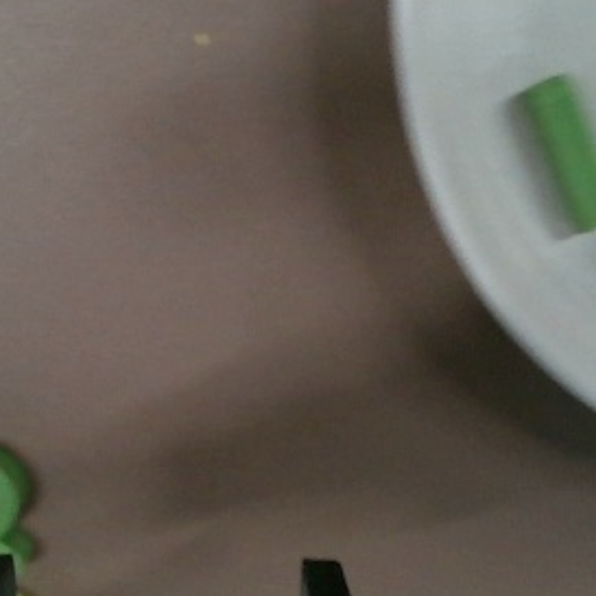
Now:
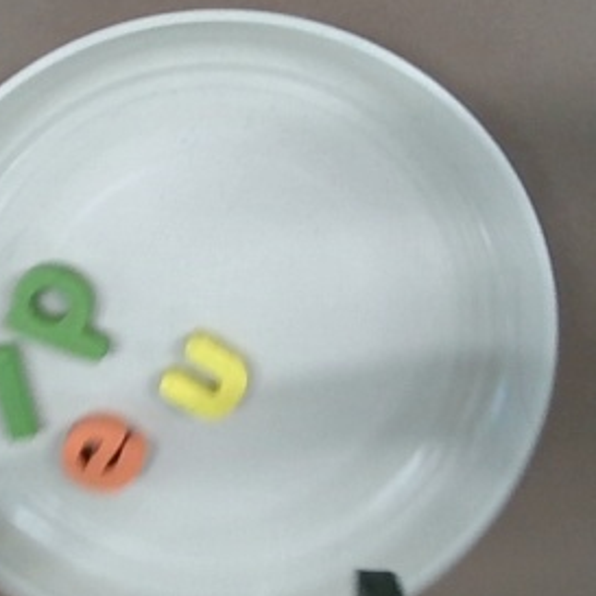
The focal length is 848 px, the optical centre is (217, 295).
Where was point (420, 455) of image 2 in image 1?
out of view
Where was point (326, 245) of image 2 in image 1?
out of view
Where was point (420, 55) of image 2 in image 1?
out of view
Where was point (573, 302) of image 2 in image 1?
out of view
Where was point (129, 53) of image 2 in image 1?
out of view
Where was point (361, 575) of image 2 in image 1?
on the gripper
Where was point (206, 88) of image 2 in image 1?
out of view
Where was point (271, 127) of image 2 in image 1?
out of view
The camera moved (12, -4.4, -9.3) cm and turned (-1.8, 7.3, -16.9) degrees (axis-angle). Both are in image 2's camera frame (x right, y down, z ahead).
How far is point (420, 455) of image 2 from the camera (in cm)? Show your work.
Match in image 1: out of view, so can't triangulate
Depth ~ 27.2 cm
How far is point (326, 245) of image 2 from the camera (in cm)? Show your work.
Match in image 1: out of view, so can't triangulate
Depth ~ 26.0 cm
